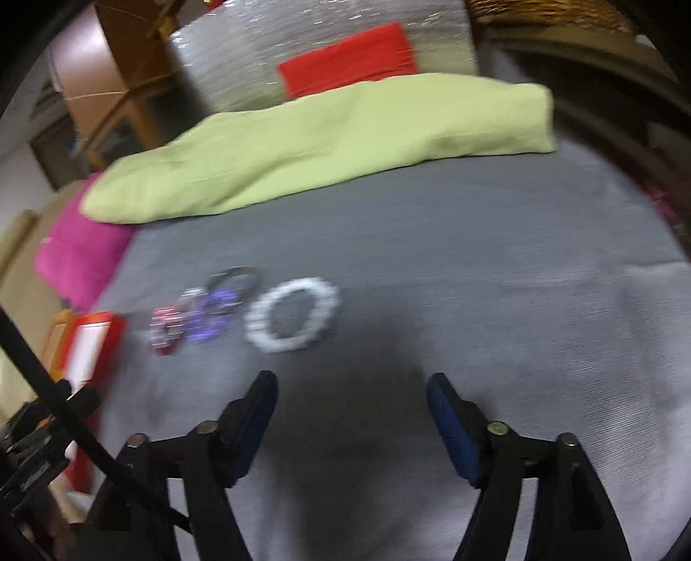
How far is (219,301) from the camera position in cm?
23.5

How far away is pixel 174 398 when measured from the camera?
0.184 meters

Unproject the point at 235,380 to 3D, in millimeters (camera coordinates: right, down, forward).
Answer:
(-85, 56, 179)

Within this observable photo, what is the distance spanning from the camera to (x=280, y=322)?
7.82 inches

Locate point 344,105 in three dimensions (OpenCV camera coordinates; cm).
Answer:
(-0.8, -29.1, 31.0)

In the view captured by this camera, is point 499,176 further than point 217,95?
No

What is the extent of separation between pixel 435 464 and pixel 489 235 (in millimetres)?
181

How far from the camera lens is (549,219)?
193 mm

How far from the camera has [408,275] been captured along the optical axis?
194mm

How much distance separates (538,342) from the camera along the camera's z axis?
0.137m

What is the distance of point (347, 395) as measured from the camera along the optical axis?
0.151m

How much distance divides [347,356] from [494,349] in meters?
0.093

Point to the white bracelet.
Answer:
[292, 314]

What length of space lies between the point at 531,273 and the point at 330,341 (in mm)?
159

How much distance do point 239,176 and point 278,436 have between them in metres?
0.335

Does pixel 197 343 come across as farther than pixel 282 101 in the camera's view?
No

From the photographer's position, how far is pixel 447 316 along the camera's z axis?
0.166 m

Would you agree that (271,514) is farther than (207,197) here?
No
